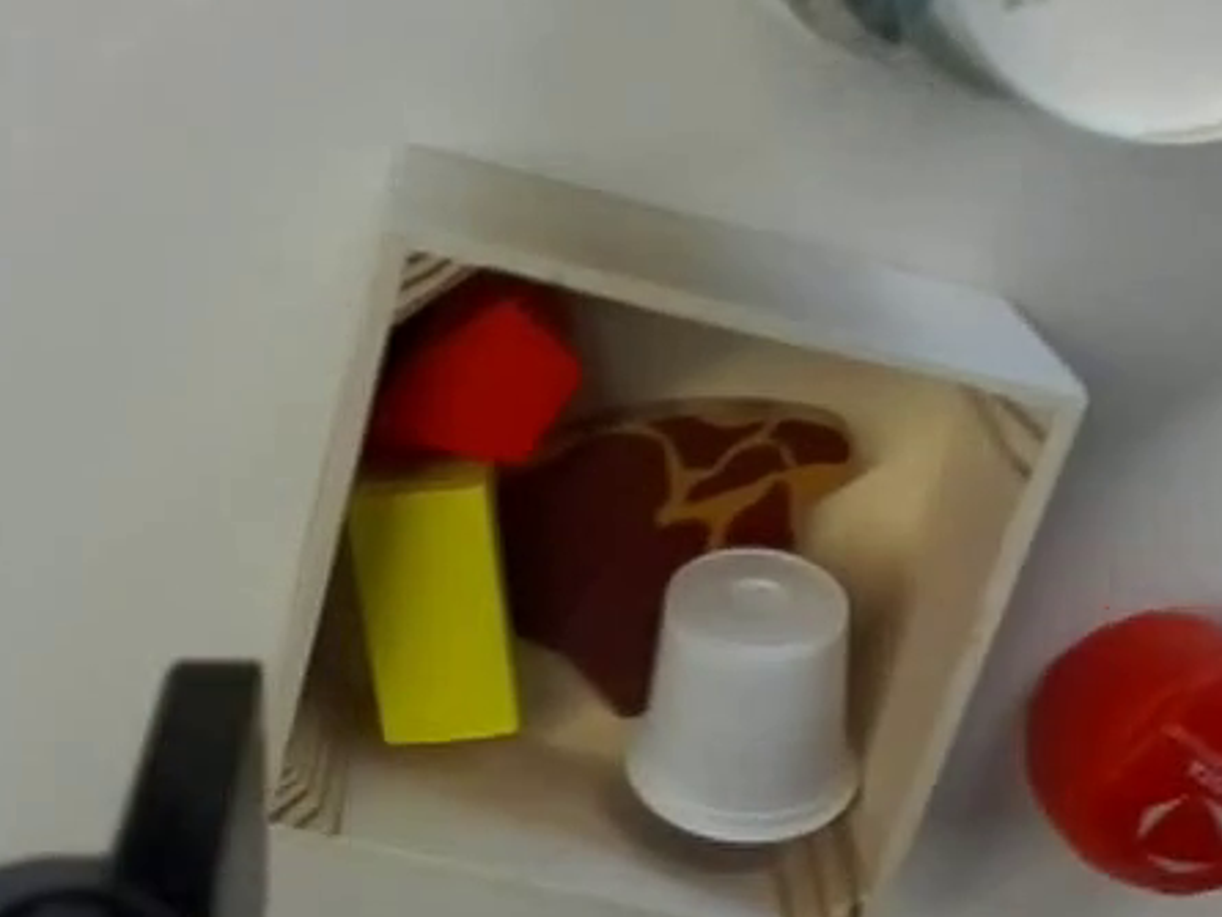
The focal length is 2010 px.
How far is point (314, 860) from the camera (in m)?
0.484
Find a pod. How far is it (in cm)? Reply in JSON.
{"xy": [748, 693], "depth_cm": 40.4}
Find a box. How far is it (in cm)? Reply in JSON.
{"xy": [726, 262], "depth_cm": 39.0}
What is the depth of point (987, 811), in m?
0.477
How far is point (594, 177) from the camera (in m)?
0.417
